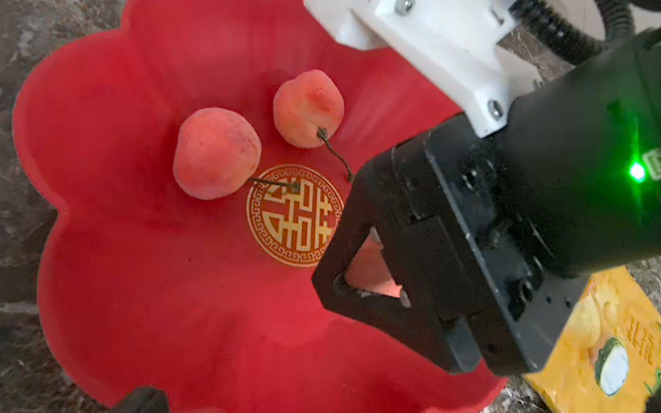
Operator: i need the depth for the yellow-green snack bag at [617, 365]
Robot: Approximately 31.2 cm
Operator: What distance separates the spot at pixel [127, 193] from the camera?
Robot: Approximately 23.4 cm
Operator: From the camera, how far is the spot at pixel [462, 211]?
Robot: Approximately 12.8 cm
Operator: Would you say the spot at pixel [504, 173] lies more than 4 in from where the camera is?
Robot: Yes
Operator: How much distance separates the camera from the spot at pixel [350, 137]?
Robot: Approximately 32.3 cm
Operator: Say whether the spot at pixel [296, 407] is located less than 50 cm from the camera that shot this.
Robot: Yes
